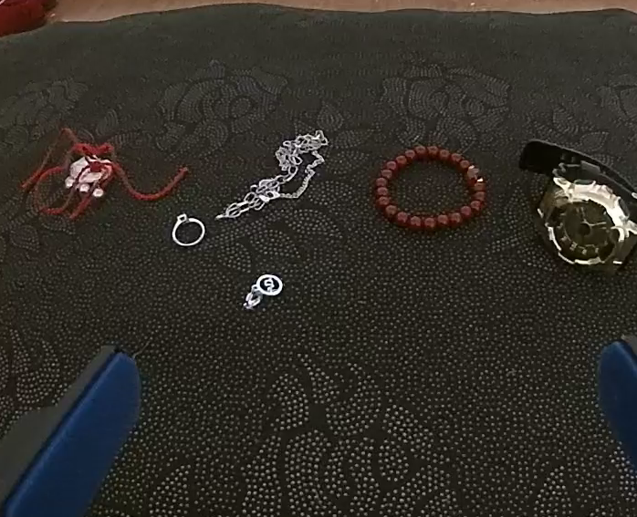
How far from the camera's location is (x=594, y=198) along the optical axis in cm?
25.6

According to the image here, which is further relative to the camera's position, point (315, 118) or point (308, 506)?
point (315, 118)

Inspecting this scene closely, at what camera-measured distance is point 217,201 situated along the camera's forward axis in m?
0.336

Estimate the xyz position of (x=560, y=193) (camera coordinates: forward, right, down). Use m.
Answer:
(0.269, 0.125, -0.032)

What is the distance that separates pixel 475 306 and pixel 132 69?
1.097 feet

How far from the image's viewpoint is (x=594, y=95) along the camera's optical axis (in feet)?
1.235

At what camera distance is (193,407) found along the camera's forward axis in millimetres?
259

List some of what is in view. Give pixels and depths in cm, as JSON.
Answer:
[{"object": "watch", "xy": [589, 225], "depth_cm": 26.8}]

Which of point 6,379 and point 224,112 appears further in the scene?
point 224,112

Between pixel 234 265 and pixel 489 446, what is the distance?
16.3cm

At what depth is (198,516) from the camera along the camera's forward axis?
225 mm

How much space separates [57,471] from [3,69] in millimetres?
508

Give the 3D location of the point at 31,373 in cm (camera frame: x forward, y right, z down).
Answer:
(27.1, -15.5, 6.5)

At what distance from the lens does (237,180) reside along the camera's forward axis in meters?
0.344

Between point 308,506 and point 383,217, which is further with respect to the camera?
point 383,217

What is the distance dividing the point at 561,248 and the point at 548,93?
0.159 metres

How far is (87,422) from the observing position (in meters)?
0.090

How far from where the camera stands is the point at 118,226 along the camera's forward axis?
1.078 ft
